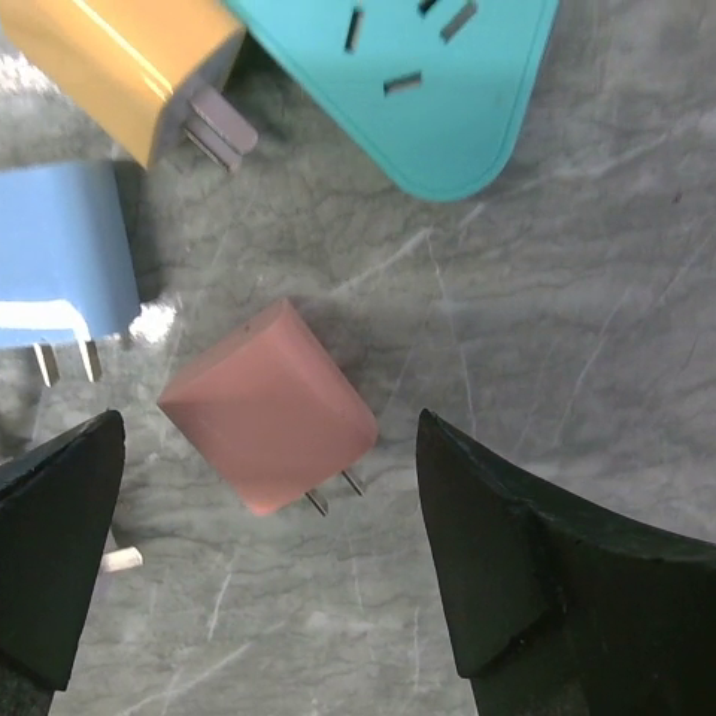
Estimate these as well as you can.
**Which is the farther of the teal socket block seen at <425, 75> and the dusty-pink plug seen at <269, 425> from the gripper's fingertips?**
The teal socket block

**relative to the dusty-pink plug seen at <269, 425>, is the yellow plug seen at <120, 61> left or right in the picture?**
Left

**In the image, going from the teal socket block seen at <425, 75> to the blue plug seen at <29, 269>, is the direction up or down?**
Down

**Which way must the teal socket block seen at <425, 75> move to reach the blue plug seen at <29, 269>, left or right?**
Left

